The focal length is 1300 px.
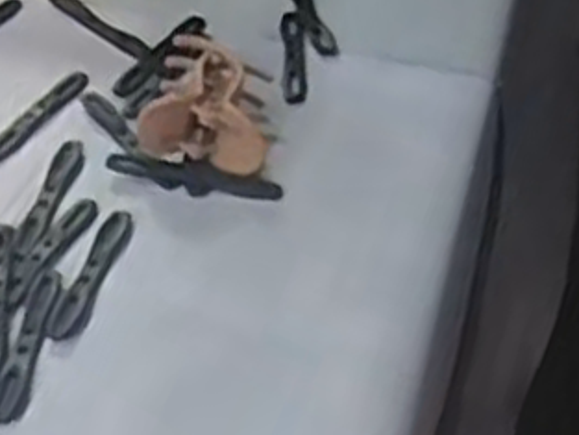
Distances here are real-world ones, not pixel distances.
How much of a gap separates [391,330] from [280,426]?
0.057m

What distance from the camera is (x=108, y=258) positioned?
1.549 ft

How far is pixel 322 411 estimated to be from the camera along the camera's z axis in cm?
42.0

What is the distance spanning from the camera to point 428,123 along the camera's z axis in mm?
548

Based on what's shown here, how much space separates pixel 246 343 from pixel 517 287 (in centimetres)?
80.0

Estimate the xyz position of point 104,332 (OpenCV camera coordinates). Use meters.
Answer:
(-0.063, 0.039, 0.443)

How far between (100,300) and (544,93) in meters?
0.801

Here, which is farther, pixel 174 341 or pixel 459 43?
pixel 459 43

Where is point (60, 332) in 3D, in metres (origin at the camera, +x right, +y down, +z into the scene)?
(-0.079, 0.039, 0.444)

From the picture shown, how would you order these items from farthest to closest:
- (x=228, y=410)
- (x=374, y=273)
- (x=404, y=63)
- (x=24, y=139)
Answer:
(x=404, y=63) > (x=24, y=139) > (x=374, y=273) > (x=228, y=410)

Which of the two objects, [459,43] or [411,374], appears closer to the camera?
[411,374]

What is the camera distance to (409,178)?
0.521 m

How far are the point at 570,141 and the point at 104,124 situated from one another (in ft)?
2.454

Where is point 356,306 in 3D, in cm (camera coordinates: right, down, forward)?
(2.3, 3.1, 45.7)

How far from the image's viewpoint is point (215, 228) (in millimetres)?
489

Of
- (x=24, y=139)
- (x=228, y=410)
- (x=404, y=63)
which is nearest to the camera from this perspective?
(x=228, y=410)

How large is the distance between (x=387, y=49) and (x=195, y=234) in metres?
0.148

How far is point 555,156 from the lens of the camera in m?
1.193

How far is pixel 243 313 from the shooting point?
455mm

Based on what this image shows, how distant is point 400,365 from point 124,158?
0.478 feet

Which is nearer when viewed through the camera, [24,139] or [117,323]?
[117,323]

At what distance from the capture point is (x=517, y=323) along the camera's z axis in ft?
3.988

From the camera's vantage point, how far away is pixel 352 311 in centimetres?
45.4
